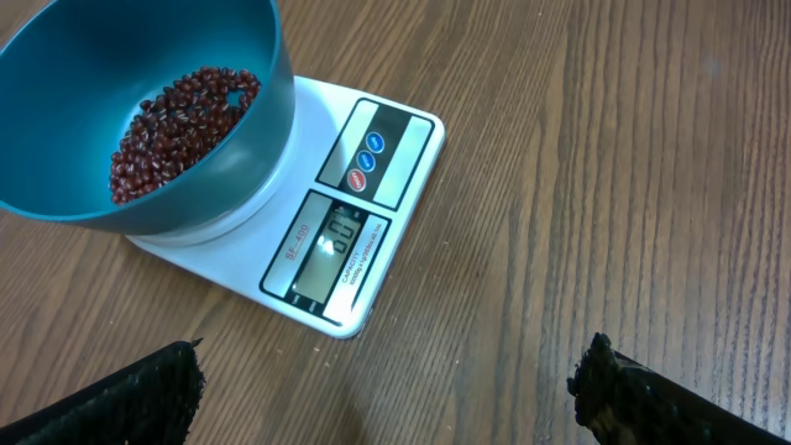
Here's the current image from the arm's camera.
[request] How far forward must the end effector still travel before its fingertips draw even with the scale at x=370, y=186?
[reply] roughly 16.2 cm
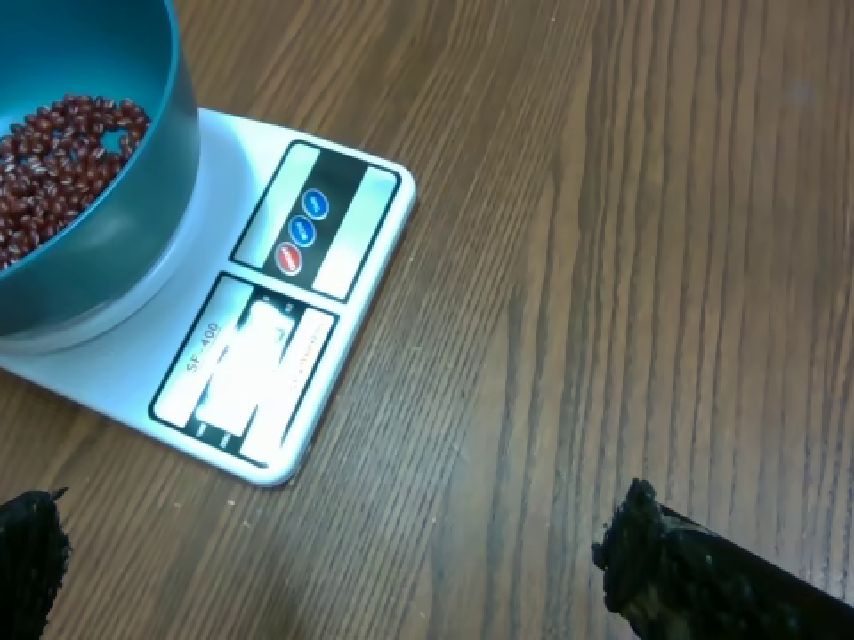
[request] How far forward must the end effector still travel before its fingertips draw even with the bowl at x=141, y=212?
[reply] roughly 11.5 cm
